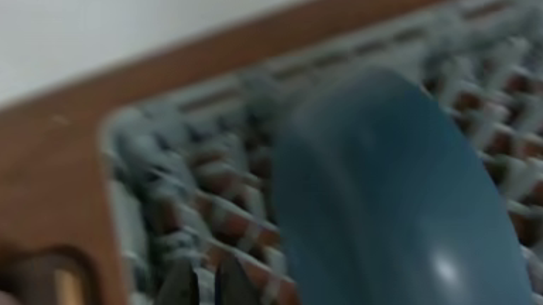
(1) Do you think the surface at 219,301 or the surface at 250,218 is closer to the camera?
Solution: The surface at 219,301
(2) For this image, determine the depth of the surface at 188,202. Answer in cm. No need to be exact. Don't use digits.
Solution: Forty-six centimetres
(3) Range to the surface at 200,168 in cm? No need to be exact. Don't use digits.
Solution: Forty-eight centimetres
(4) Depth ordering question: the surface at 526,244 in front of the surface at 287,170 relative to the camera?
Solution: Nope
(5) Distance between the surface at 287,170 and the surface at 526,244 please
Answer in cm. No need to be exact. Don't use digits.
Solution: Twenty-six centimetres
(6) Give me the depth of the surface at 120,44. Answer in cm. No need to be exact. Don't use digits.
Solution: Fifty-three centimetres
(7) Please give distance of the surface at 219,301 from the surface at 200,168. Answer in cm. No need to be exact. Don't use digits.
Solution: Forty-one centimetres
